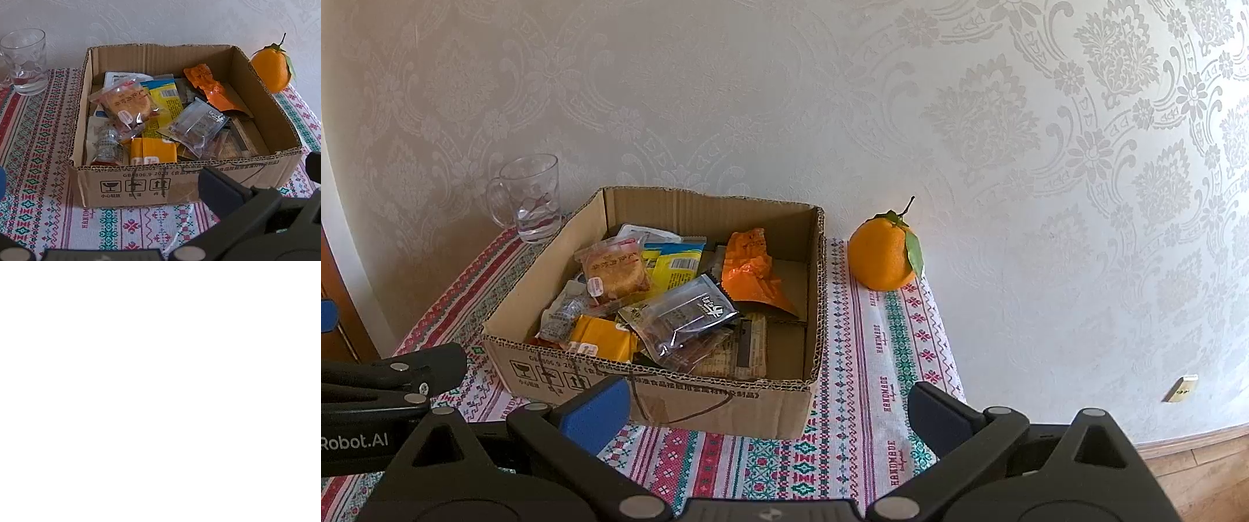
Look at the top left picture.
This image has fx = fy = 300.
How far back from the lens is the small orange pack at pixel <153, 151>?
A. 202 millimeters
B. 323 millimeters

B

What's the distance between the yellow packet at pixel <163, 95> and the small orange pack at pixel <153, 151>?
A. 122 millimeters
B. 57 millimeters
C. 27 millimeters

A

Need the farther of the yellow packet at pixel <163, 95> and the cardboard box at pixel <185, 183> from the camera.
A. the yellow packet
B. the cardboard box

A

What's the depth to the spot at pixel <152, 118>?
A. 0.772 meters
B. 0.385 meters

B

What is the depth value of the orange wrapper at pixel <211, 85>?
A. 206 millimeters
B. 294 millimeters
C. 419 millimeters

C

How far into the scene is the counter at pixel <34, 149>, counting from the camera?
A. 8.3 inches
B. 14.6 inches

B

